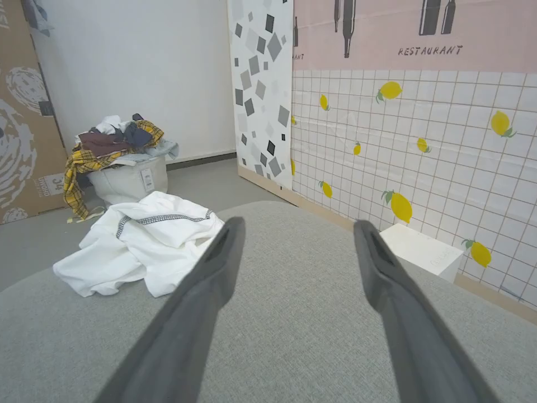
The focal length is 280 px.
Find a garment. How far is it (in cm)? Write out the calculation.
Position in the image: (137, 249)
Opposite edges: (99, 292), (187, 200)
Span in the image = √((187 − 99)² + (292 − 200)²) = 127 px
Actual span ≈ 17.0 cm
Depth = focal length × actual span / span in the image = 280 × 17.0 / 127 = 37.5 cm
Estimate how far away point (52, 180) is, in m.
1.373
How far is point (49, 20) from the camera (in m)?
1.339
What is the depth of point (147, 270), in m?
0.344
